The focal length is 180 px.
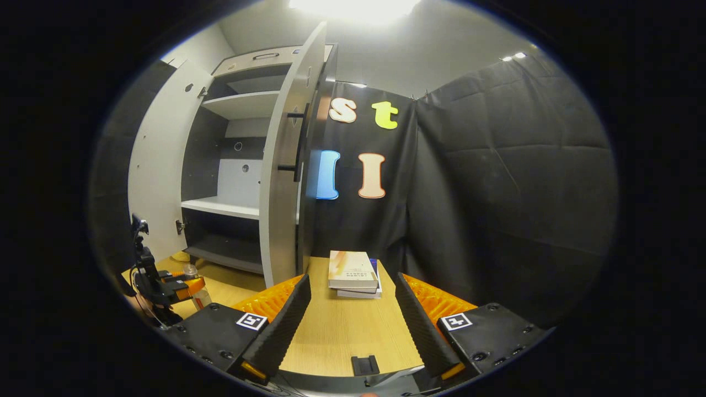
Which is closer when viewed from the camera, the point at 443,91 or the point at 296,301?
the point at 296,301

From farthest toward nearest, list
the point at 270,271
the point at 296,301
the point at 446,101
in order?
1. the point at 446,101
2. the point at 270,271
3. the point at 296,301

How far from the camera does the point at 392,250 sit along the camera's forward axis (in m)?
1.091

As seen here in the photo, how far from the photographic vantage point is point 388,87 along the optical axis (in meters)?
1.165

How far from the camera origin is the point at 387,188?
1.087 metres

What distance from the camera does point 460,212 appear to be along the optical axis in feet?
2.384

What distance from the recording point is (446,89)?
80.7cm

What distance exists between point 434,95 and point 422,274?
133.8 centimetres

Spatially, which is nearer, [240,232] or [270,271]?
[270,271]

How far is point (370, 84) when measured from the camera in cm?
114.0

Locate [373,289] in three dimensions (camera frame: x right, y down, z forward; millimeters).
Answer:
(79, 379, 596)

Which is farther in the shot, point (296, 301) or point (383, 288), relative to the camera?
point (383, 288)

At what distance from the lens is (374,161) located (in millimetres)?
1065

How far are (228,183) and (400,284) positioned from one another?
0.908 m

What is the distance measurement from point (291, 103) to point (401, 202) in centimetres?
98.6

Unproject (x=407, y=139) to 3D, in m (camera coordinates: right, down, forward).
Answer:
(0.378, -0.500, 1.110)

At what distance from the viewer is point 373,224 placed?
1.066 metres

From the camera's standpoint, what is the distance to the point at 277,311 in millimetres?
82

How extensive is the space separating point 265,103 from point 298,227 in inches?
23.40

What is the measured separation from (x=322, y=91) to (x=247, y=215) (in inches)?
19.28

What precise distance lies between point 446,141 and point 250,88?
3.636 feet

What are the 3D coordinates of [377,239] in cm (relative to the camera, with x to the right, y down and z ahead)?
(15.3, 26.7, 107.5)

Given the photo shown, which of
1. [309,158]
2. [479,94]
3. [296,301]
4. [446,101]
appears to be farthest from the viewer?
[446,101]
